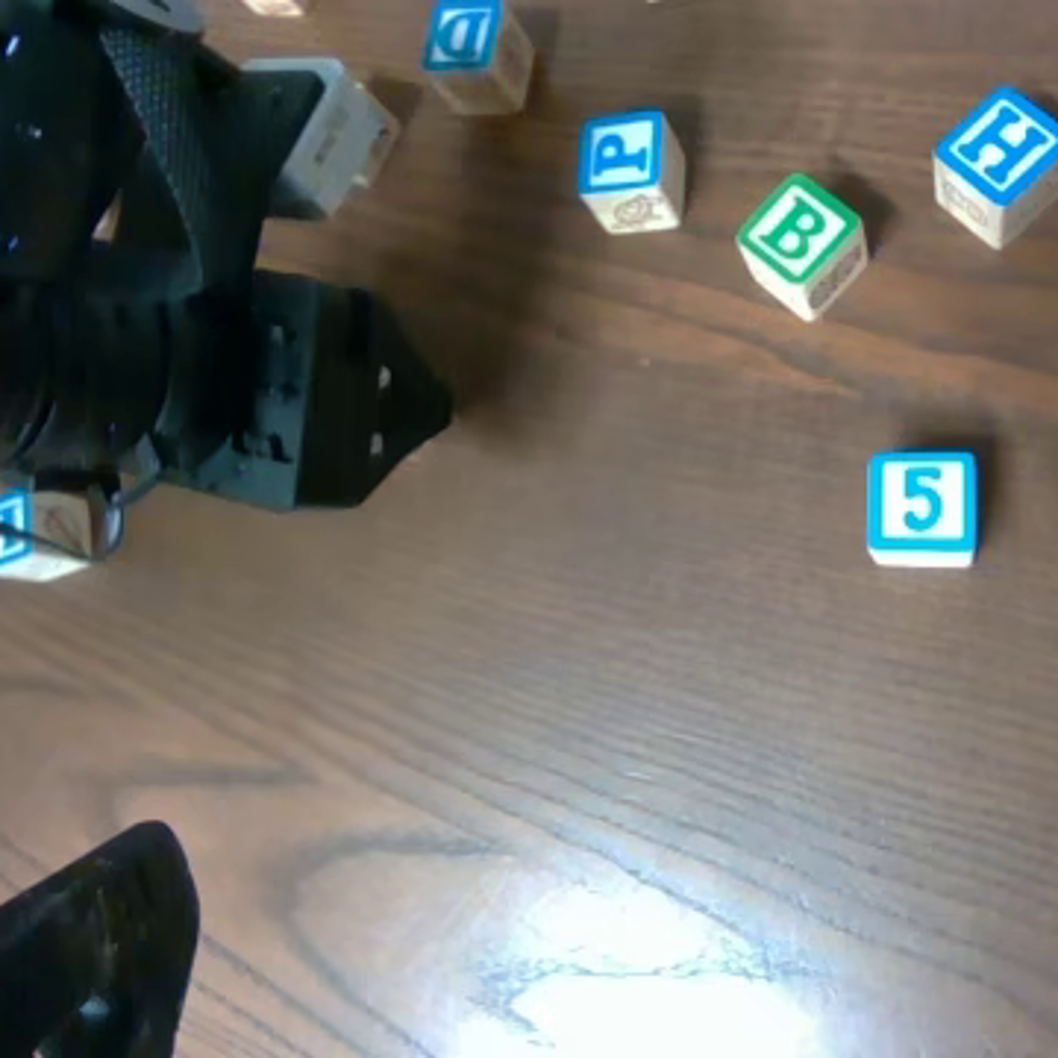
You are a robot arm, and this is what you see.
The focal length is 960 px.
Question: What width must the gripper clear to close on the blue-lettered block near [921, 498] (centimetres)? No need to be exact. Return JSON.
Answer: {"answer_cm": 3}

